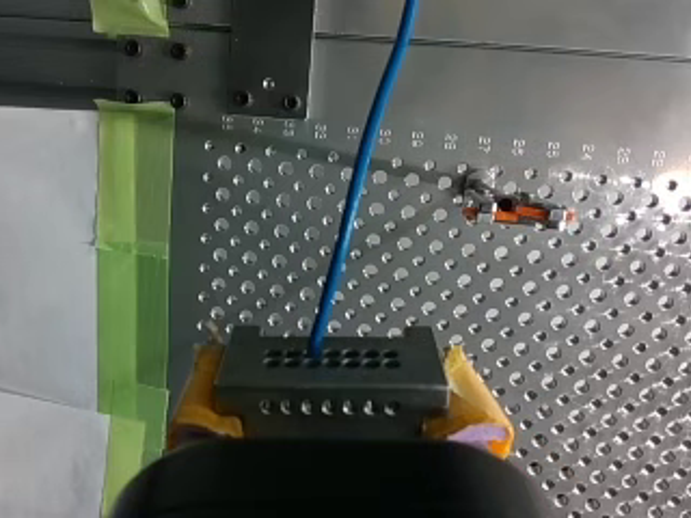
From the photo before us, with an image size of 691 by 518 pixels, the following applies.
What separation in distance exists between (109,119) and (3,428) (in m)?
0.24

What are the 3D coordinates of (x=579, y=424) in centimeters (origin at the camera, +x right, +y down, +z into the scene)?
(15.1, 10.7, 42.4)

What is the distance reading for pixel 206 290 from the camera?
0.43 m

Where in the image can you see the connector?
[331, 374]

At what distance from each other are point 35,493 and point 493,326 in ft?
1.18

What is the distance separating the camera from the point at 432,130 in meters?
0.40

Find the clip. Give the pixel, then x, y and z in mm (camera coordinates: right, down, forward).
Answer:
(512, 210), at (63, -18, 249)

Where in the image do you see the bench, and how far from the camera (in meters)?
[620, 357], 0.419 meters

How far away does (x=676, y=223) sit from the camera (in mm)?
396

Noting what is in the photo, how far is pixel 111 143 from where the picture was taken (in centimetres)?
42.1

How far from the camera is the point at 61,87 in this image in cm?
42.5

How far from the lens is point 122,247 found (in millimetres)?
432

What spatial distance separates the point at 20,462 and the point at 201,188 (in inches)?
10.03

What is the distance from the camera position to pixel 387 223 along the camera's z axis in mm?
413

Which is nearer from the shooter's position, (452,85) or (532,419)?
(452,85)

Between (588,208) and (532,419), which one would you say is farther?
(532,419)

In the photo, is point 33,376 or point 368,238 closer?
point 368,238

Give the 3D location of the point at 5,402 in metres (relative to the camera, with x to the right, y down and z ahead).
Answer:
(-0.248, 0.105, 0.465)

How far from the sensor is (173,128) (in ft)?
1.36

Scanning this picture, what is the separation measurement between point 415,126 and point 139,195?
184 millimetres
